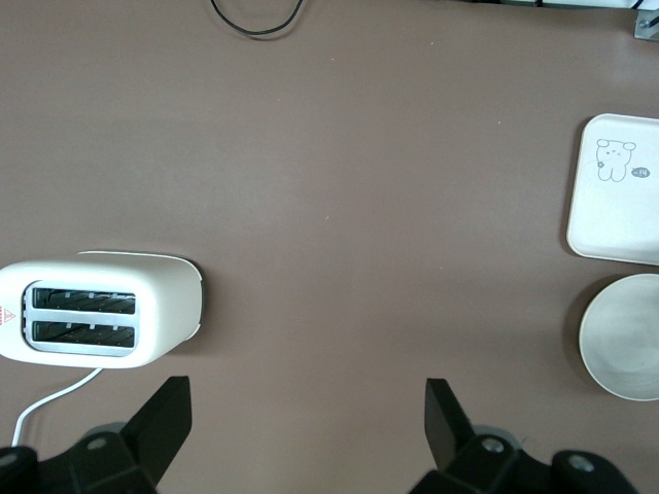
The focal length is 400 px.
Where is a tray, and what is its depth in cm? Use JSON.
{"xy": [618, 184], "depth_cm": 61.4}
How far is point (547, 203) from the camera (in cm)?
62.2
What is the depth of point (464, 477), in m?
0.088
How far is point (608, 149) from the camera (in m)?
0.611
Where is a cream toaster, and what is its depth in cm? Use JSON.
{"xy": [99, 324], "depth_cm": 49.1}
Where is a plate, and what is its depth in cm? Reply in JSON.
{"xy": [622, 333], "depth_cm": 62.7}
